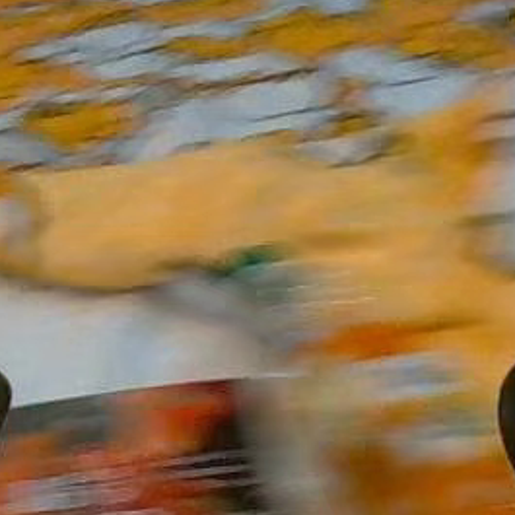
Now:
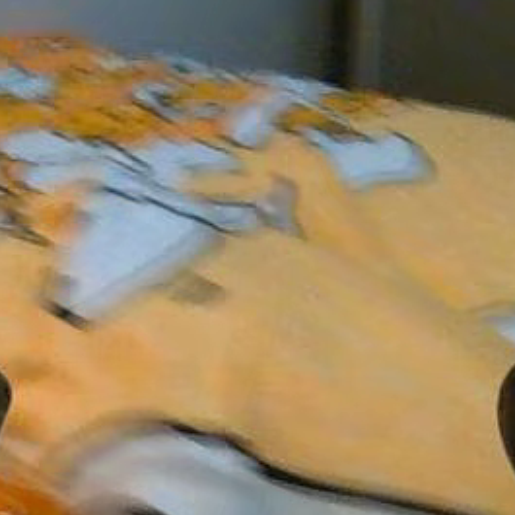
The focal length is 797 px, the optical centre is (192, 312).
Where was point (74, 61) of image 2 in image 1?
out of view
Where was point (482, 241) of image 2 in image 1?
out of view
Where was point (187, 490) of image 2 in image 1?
out of view
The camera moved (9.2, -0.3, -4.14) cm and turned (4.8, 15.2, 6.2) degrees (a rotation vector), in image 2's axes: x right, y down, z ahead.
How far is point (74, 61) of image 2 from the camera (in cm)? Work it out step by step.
Match in image 1: out of view, so can't triangulate
Depth by eye: about 109.1 cm
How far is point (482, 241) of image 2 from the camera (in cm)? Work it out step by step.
Match in image 1: out of view, so can't triangulate
Depth by eye: about 49.6 cm
